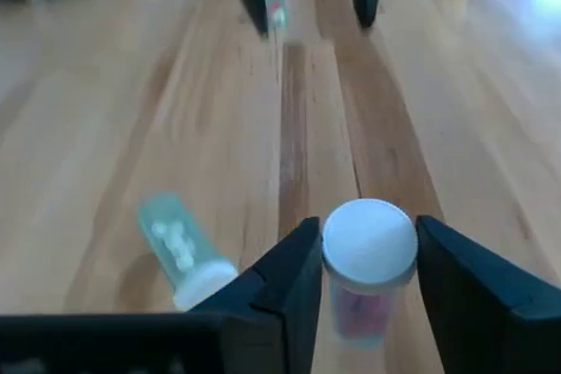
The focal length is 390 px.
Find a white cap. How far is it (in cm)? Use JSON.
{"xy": [369, 231], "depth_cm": 10.2}
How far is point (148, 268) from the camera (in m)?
0.183
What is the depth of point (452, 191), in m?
0.217
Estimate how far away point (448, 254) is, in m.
0.080
